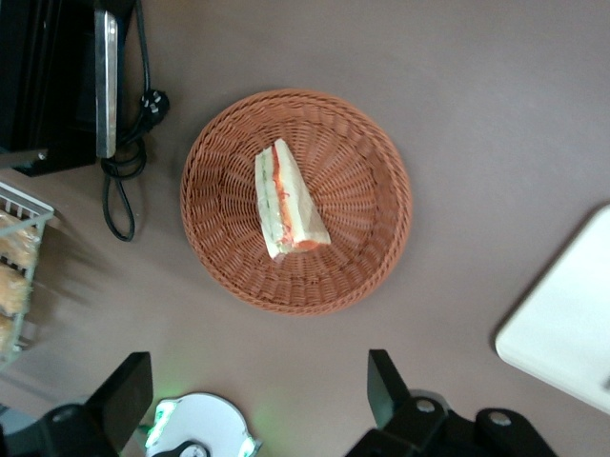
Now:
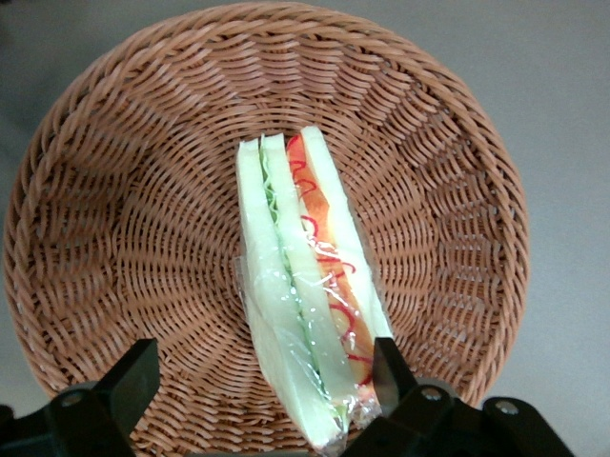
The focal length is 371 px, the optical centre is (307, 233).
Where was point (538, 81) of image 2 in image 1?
[401, 62]
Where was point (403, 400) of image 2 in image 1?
on the gripper
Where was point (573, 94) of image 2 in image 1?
[425, 61]
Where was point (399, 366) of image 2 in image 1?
on the gripper
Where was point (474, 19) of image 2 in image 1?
[353, 45]
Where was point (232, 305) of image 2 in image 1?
hidden
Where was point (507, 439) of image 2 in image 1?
on the gripper
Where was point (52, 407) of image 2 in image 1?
on the gripper
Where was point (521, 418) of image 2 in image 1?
on the gripper
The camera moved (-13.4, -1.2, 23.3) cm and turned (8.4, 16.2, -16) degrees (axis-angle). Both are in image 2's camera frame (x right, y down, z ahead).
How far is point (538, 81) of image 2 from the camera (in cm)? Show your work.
Match in image 1: (401, 62)
Lens distortion: small
Corrected for the turn = (401, 62) rotated by (-8.4, -16.2, 16) degrees = (325, 145)
Disparity in x = 325 - 538 = -213 px
Pixels from centre = 325 - 307 = 18 px
Depth = (focal length * move right - pixels from centre * move ahead) / disparity = (371 * (-13.4) - 18 * 23.3) / (-213) = (-4971.4 - 419.4) / (-213) = -5390.8 / (-213) = 25.3 cm
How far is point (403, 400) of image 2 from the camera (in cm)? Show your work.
Match in image 1: it moves with the camera, so can't triangulate
Depth by eye: about 10.7 cm
